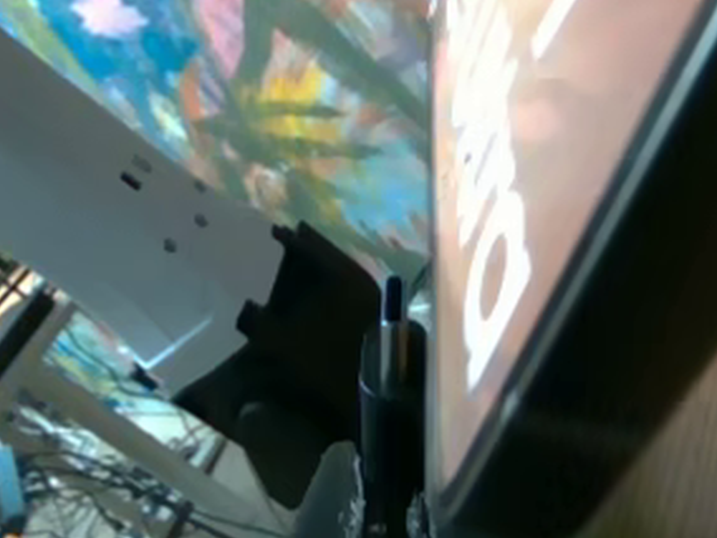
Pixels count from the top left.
Query: Is the spot at pixel (236, 215) at a shallower depth than the spot at pixel (311, 190)?
Result: Yes.
Query: Give the depth of the spot at pixel (185, 175) relative to the camera. [meters] Leave out the unit.
Result: 0.324
Query: the depth at the spot at pixel (8, 410)? [meters] Leave out the unit.
Result: 1.375
Query: I'm wondering how far the spot at pixel (185, 175) is from the spot at pixel (8, 410). [meters] Leave out the unit.
Result: 1.197
Query: Depth check: which is nearer the camera, the spot at pixel (268, 18) or the spot at pixel (188, 64)?
Result: spot at pixel (268, 18)
Query: What is the depth value of the spot at pixel (119, 337)? [meters] Leave out the unit.
Result: 0.308
Query: Distance, the spot at pixel (236, 215) to the spot at pixel (268, 18)? [meters] Leave out the unit.
Result: 0.815
Query: Please compute the straight-line distance between the spot at pixel (311, 190) and the spot at pixel (119, 337). [meters] Leave out the unit.
Result: 1.083
